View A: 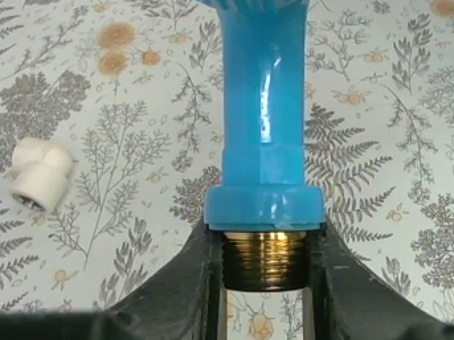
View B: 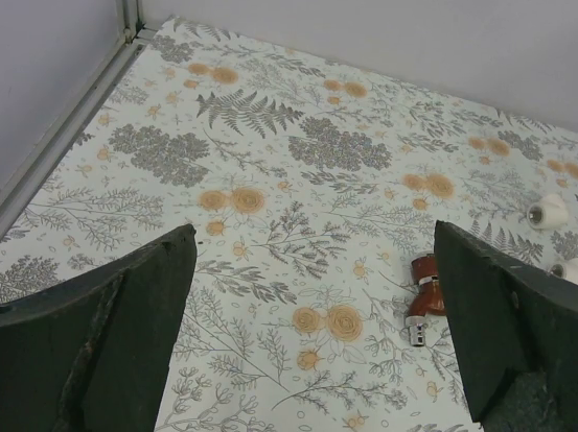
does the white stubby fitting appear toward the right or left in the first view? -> left
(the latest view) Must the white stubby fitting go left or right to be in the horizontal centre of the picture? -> left
